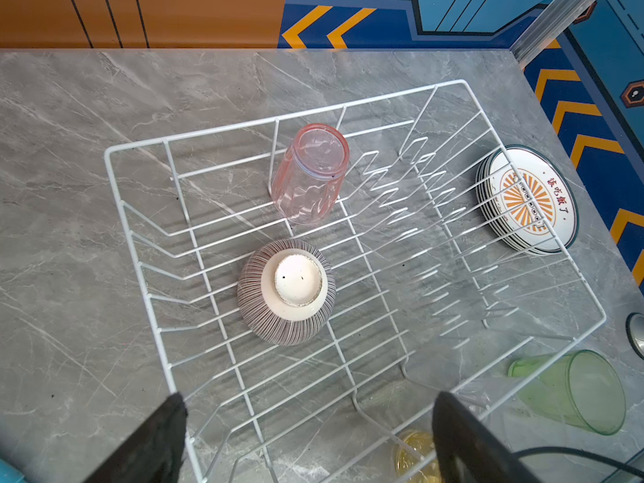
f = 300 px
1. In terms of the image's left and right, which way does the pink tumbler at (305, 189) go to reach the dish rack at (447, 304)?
right
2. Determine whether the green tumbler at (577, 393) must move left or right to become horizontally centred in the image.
left
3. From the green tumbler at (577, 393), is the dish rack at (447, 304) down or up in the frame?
up
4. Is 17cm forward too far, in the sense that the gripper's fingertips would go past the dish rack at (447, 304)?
No
